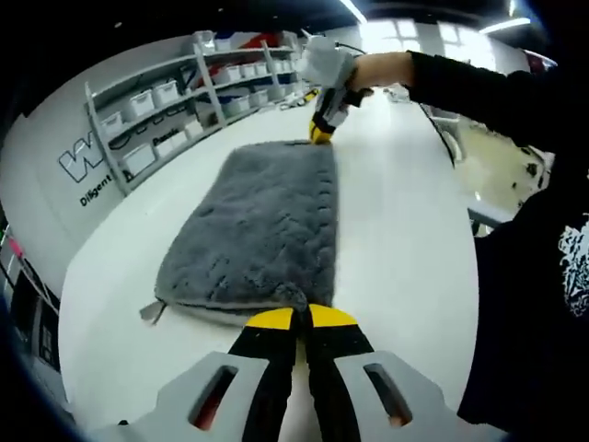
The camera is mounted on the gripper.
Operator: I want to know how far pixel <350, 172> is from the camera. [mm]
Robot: 267 mm
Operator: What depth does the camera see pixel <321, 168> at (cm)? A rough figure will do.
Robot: 26 cm
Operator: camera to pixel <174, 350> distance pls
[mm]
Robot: 121 mm
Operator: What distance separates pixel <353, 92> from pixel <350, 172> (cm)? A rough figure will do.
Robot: 12 cm
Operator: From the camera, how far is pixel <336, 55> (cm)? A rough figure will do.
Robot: 18 cm
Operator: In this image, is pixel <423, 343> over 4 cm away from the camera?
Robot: yep
